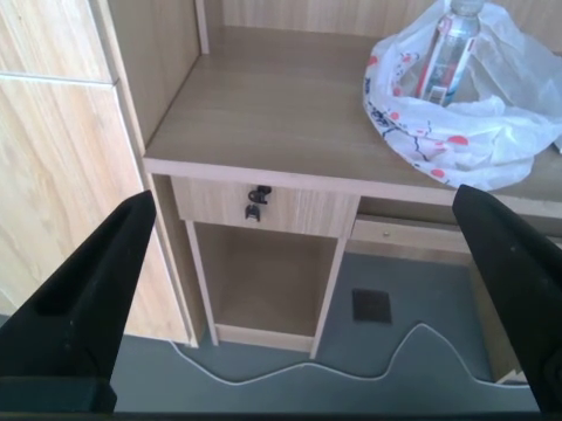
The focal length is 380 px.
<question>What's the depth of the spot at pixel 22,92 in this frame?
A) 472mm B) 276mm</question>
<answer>A</answer>
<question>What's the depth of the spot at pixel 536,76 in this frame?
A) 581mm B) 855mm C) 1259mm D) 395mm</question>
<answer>A</answer>
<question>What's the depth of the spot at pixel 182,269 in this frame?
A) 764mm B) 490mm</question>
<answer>A</answer>
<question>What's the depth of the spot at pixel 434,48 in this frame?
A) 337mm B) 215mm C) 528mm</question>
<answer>C</answer>
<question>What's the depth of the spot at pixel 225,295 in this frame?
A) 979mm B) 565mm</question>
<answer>A</answer>
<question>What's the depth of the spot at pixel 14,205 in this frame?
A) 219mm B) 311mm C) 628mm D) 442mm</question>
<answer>C</answer>
